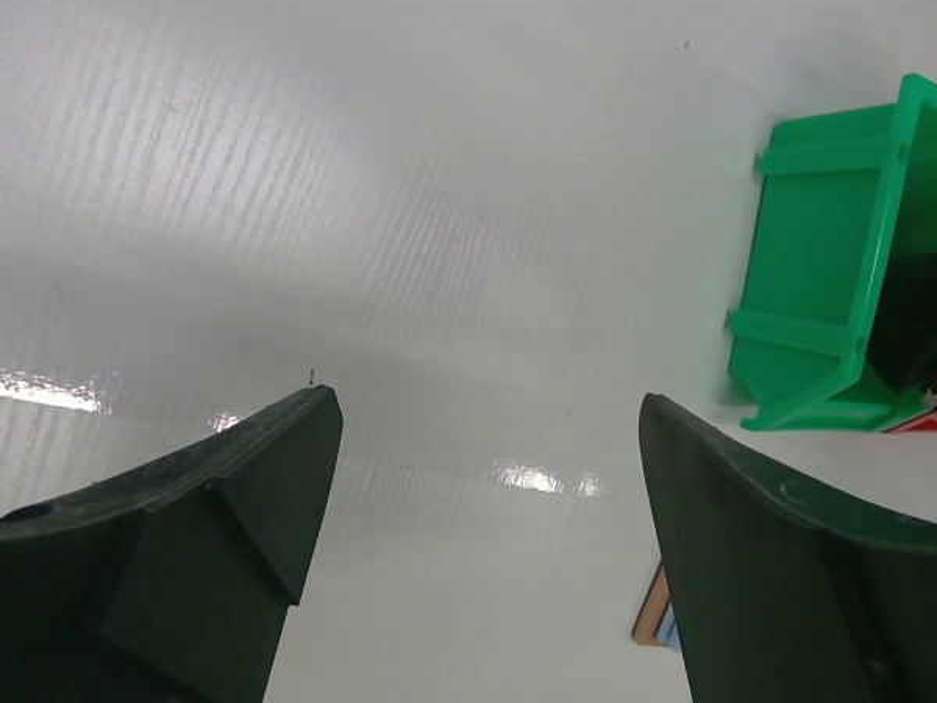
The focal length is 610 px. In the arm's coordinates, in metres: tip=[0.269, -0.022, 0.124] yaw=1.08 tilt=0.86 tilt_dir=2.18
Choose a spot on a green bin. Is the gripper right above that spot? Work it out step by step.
Green bin: pixel (869, 183)
Where the gripper would land: (366, 335)
Gap right in the picture ≈ 0.224 m
Gap up in the picture ≈ 0.067 m
Picture right, in the arm's axes = (cos(yaw), sin(yaw)) = (cos(1.08), sin(1.08)) = (0.471, 0.882)
Picture up, in the arm's axes = (-sin(yaw), cos(yaw)) = (-0.882, 0.471)
Move = gap right × picture right + gap up × picture up = 0.224 × (0.471, 0.882) + 0.067 × (-0.882, 0.471) = (0.046, 0.229) m
New position = tip + move = (0.269, -0.022) + (0.046, 0.229) = (0.315, 0.207) m
Length of the move = √(0.046² + 0.229²) = 0.234 m
Lined up (within 0.02 m)? 0.234 ≥ 0.02, so no
